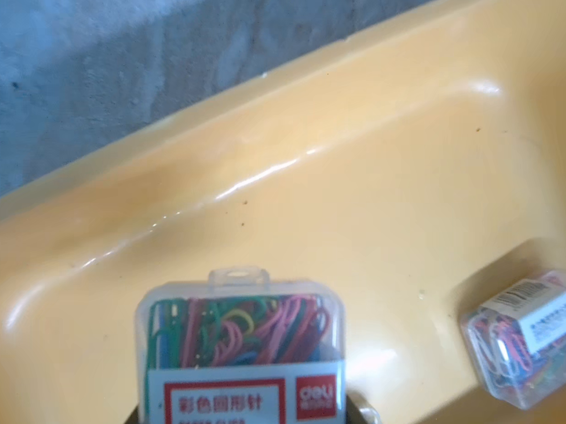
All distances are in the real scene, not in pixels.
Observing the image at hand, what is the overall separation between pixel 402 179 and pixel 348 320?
0.084 m

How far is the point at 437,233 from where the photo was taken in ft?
0.654

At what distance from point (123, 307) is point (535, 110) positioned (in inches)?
10.44

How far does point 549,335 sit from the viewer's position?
188 mm

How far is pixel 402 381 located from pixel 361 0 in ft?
0.703

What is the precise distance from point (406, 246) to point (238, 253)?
10.2cm

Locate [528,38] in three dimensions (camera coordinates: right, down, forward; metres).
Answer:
(0.126, -0.084, 0.185)

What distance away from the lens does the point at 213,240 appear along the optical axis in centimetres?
16.9

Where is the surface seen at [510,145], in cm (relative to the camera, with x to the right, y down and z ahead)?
(13.7, -3.7, 21.1)

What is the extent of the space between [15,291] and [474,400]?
0.909ft

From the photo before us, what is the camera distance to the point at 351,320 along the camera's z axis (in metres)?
0.186

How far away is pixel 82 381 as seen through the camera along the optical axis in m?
0.150

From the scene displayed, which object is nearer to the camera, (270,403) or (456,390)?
(270,403)

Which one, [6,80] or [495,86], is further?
[495,86]

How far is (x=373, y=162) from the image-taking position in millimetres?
190

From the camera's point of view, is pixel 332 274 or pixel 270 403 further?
pixel 332 274

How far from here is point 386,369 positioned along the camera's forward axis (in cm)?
19.2

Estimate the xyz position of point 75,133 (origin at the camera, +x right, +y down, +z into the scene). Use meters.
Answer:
(-0.112, -0.040, 0.154)

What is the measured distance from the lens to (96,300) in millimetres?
153

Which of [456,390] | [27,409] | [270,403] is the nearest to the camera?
[270,403]

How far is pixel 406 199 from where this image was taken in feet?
0.639

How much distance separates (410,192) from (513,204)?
0.224 feet

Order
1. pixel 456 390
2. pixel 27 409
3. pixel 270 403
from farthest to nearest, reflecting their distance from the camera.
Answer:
pixel 456 390 > pixel 27 409 > pixel 270 403
